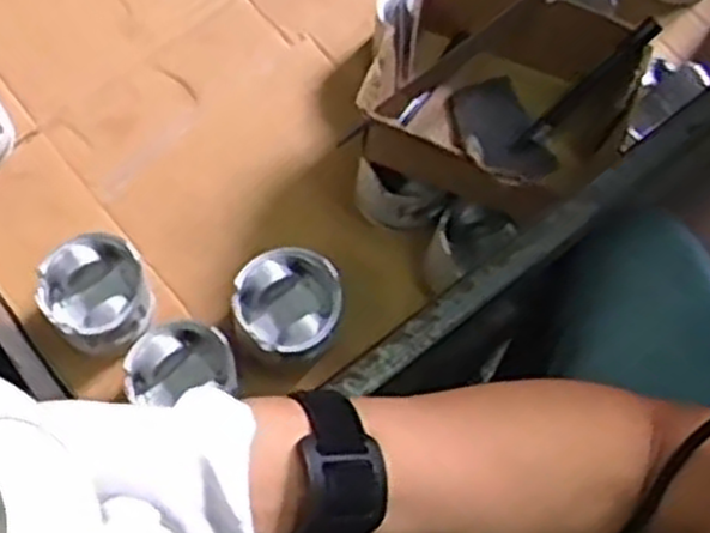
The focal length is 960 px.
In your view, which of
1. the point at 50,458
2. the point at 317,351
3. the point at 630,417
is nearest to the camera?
the point at 50,458

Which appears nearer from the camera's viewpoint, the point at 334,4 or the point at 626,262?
the point at 626,262

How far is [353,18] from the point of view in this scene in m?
0.993

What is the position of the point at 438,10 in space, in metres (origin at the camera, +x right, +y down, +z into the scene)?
(0.073, -0.225, 0.861)

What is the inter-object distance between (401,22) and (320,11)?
222mm

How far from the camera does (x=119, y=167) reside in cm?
92.3

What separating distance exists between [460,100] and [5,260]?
446 mm

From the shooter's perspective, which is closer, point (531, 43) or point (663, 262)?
point (663, 262)

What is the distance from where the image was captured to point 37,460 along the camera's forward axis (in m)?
0.248

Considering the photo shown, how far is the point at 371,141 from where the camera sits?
794mm

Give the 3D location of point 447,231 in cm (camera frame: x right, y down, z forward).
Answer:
(8.2, -3.1, 86.6)

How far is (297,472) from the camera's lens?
33.1 cm

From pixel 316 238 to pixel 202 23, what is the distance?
0.268 metres

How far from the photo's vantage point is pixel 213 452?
0.310m

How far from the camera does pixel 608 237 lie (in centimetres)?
74.6

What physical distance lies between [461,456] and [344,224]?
55.6cm

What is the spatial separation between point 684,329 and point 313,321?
29.4 centimetres

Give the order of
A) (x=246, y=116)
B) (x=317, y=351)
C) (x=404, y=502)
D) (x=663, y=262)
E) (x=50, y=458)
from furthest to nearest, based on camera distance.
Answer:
(x=246, y=116), (x=317, y=351), (x=663, y=262), (x=404, y=502), (x=50, y=458)

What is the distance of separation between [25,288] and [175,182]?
0.564 feet

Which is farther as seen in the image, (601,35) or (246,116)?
(246,116)

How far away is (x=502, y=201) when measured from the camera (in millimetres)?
810

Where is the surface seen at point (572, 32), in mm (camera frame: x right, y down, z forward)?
(184, -197, 836)

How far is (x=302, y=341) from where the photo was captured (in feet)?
2.667
